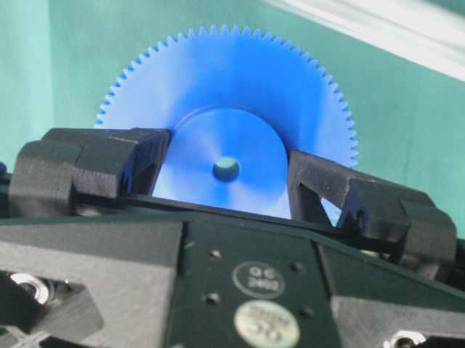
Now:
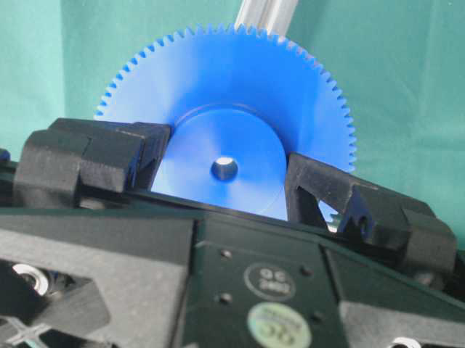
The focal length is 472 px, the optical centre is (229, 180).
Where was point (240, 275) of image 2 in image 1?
moved
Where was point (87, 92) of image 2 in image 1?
out of view
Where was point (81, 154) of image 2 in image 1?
moved
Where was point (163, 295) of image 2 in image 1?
moved
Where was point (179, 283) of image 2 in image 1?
moved
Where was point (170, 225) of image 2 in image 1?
moved
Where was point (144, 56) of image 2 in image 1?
moved
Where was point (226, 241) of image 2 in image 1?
moved
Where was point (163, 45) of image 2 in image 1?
moved
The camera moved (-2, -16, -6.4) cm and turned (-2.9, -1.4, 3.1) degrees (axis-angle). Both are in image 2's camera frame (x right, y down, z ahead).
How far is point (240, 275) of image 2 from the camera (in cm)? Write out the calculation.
Match in image 1: it moved, so can't triangulate
Depth by eye ≈ 8.8 cm
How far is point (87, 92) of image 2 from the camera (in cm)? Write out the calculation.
Match in image 1: out of view, so can't triangulate
Depth by eye ≈ 32.1 cm
